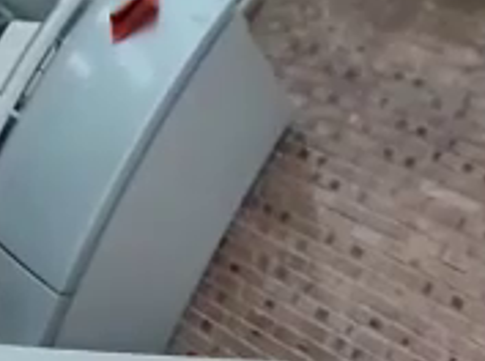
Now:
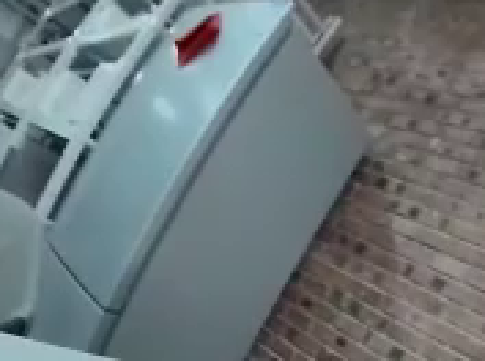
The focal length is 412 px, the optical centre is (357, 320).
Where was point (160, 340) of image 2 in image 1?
[105, 316]
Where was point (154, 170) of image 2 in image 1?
[98, 154]
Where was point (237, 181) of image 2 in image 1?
[176, 162]
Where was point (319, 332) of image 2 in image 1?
[248, 295]
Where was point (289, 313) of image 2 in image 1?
[217, 277]
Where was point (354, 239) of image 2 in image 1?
[278, 207]
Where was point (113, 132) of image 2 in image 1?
[40, 104]
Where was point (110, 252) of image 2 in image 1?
[54, 235]
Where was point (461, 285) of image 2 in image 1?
[377, 253]
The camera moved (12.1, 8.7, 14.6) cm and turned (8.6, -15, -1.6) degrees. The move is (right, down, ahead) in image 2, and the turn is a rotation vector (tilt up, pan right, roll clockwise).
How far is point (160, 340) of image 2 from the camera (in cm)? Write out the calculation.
In image 1: (105, 316)
Lens distortion: too large to triangulate
Depth ≈ 104.5 cm
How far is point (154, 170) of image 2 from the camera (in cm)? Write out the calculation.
In image 1: (98, 154)
Lens distortion: too large to triangulate
Depth ≈ 91.0 cm
